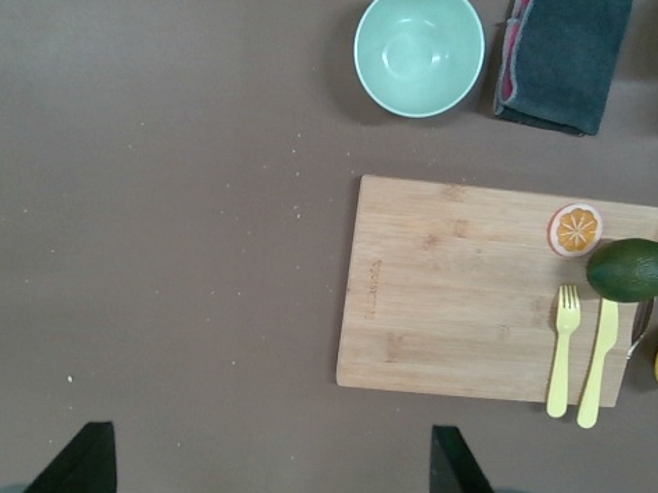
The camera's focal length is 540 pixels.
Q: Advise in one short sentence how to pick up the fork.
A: Grip it by the handle and keep the tines pointed away from you.
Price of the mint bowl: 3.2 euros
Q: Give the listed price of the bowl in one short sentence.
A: The bowl is listed at 3.2 euros.
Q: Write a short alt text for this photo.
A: Cutting board with fruit and yellow cutlery, near a bowl and folded cloth
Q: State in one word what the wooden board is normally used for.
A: Cutting
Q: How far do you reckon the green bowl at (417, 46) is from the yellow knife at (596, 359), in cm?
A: Approx. 39.7 cm
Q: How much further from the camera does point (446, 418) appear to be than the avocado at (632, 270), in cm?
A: Approx. 10.6 cm
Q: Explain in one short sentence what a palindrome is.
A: A palindrome is a word or phrase that reads the same forwards and backwards.
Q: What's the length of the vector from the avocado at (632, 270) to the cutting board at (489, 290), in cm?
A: Approx. 13.8 cm
